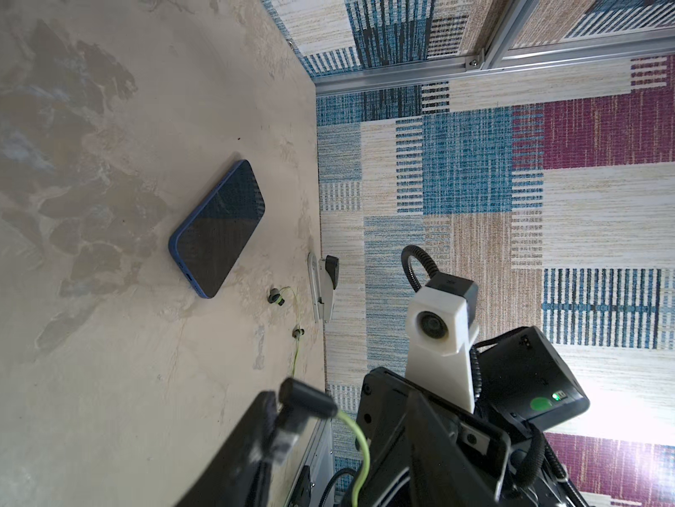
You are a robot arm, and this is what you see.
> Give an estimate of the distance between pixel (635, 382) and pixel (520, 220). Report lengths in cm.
Around 37.8 centimetres, point to point.
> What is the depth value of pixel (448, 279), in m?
Estimated at 0.199 metres.
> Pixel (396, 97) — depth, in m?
The depth is 0.610 metres.
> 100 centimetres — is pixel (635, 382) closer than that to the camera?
Yep.
